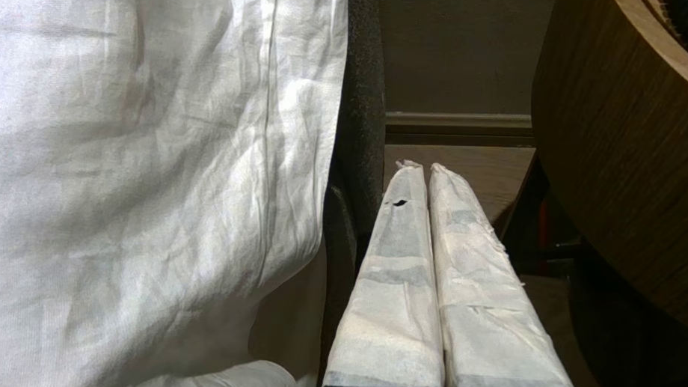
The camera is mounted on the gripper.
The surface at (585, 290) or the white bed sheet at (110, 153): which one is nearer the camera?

white bed sheet at (110, 153)

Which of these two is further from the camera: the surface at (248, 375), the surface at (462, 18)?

surface at (462, 18)

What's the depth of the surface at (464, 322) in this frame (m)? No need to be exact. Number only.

0.08

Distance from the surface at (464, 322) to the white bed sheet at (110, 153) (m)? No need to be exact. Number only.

0.14

